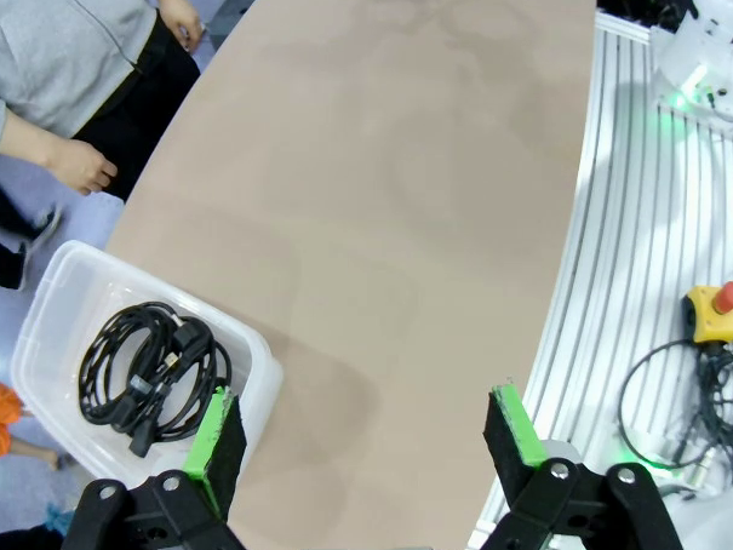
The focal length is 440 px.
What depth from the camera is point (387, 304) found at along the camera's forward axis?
0.481 meters

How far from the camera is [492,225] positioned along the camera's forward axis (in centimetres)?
48.9

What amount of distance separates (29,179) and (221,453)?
2.696 m

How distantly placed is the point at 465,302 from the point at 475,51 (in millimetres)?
375

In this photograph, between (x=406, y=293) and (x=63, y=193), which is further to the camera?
(x=63, y=193)

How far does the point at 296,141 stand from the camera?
570mm

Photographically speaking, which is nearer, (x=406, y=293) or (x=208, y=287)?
(x=406, y=293)

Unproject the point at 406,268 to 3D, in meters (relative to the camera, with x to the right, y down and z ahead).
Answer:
(0.045, -0.008, 0.490)

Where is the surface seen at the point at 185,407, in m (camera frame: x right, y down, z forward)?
(-0.187, 0.136, 0.414)

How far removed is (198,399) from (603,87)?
32.59 inches

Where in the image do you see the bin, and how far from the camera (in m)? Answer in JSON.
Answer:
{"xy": [53, 321], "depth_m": 0.462}

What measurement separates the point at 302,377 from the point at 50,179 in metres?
2.263

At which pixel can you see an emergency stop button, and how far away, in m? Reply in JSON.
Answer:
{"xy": [715, 311], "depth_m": 0.480}

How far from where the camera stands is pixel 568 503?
86mm

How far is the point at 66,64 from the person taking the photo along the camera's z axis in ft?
1.859

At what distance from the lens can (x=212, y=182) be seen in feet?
1.885

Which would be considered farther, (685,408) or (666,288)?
(666,288)

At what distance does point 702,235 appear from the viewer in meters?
0.579

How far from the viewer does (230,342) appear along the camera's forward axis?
489 millimetres
